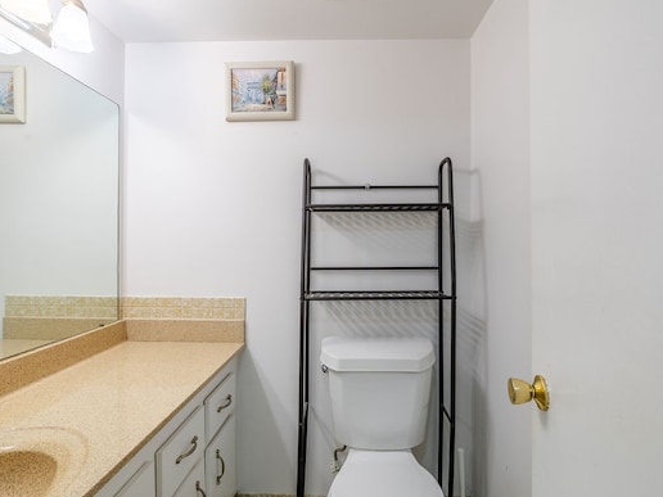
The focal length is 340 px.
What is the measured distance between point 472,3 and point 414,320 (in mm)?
1433

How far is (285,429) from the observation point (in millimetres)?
1705

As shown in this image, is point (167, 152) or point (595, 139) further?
point (167, 152)

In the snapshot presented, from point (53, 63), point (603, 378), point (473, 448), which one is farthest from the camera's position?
point (473, 448)

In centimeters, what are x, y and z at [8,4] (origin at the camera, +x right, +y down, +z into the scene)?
(-105, -79, 110)

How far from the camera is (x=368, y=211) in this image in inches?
64.7

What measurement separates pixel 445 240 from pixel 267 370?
1.10m

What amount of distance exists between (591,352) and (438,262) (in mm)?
1137

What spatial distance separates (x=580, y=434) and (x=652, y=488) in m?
0.15

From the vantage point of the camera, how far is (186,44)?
5.60 ft

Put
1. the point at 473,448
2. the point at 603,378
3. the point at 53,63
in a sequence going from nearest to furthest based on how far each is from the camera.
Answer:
the point at 603,378 → the point at 53,63 → the point at 473,448

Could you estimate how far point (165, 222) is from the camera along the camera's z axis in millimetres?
1731

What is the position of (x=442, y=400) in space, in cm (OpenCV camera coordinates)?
(52, 71, 158)

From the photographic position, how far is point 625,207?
1.40 ft

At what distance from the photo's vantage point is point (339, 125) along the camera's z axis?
5.51 ft

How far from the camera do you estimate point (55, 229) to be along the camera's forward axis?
1364 mm

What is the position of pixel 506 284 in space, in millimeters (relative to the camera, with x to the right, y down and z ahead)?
(693, 142, 1324)

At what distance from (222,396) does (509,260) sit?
52.0 inches

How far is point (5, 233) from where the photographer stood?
115 cm

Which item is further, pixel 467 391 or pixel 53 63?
pixel 467 391

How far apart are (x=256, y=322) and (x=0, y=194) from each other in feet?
3.53

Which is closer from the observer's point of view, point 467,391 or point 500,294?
point 500,294

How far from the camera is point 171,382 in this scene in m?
1.23
